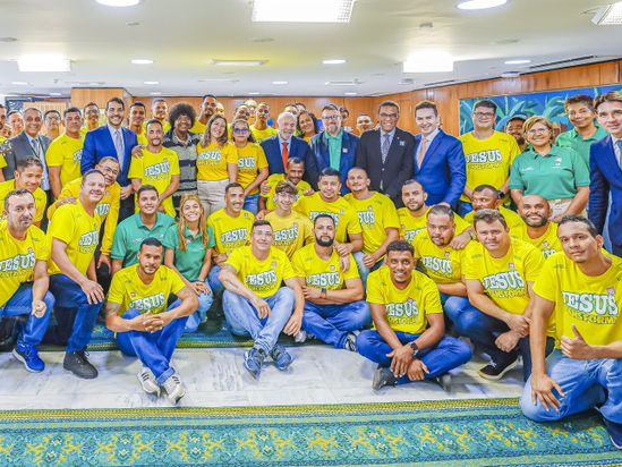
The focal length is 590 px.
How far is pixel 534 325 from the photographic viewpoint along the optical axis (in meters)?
2.94

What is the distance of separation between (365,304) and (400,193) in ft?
3.47

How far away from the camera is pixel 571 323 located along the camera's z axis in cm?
291

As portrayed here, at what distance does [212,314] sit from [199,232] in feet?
2.52

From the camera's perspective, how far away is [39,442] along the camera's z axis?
8.66 ft

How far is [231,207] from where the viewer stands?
176 inches

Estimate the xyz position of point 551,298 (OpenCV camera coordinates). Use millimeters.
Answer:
(1160, 316, 2915)

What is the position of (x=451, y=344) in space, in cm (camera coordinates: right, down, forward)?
(79, 63, 338)

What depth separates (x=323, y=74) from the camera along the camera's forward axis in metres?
8.80

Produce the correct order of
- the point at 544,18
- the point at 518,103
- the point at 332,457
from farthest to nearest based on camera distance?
the point at 518,103, the point at 544,18, the point at 332,457

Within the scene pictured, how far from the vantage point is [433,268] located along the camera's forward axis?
4.08m

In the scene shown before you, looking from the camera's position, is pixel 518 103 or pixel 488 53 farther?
pixel 518 103

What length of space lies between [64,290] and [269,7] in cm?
224

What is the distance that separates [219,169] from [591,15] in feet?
10.5

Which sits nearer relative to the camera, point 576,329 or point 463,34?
point 576,329

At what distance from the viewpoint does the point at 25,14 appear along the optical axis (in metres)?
4.11

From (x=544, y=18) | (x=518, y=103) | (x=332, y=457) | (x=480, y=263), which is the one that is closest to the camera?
(x=332, y=457)

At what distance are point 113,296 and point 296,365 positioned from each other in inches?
47.9

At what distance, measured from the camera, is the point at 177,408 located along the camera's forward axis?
3.06 m

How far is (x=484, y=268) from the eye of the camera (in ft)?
11.8

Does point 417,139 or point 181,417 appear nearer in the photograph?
point 181,417

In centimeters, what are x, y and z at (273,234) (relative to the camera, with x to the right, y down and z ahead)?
(-28, 0, 443)

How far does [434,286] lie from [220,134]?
230 cm
